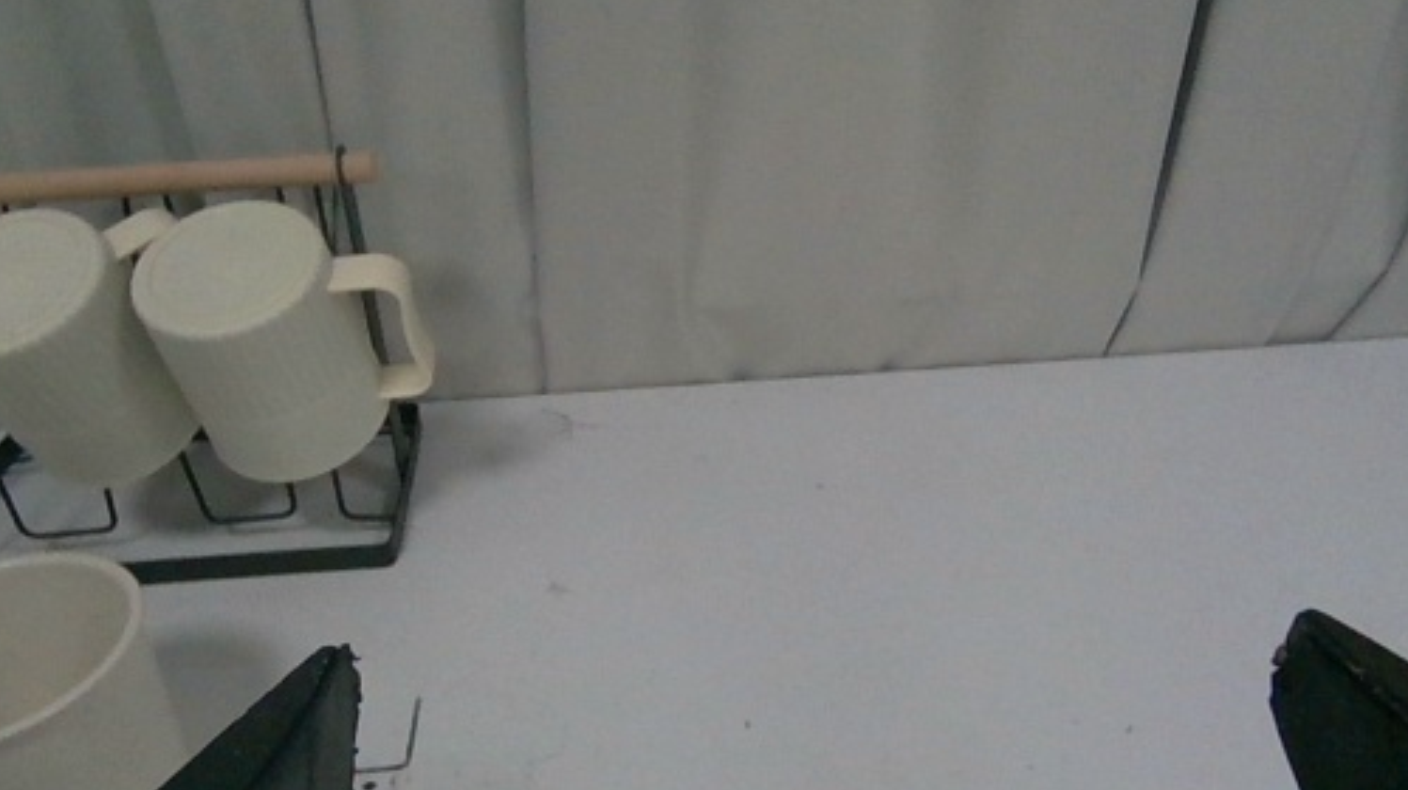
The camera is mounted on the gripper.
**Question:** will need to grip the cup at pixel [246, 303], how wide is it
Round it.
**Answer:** That'd be about 4 inches.

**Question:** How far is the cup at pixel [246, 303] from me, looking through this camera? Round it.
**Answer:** 17 inches from the camera.

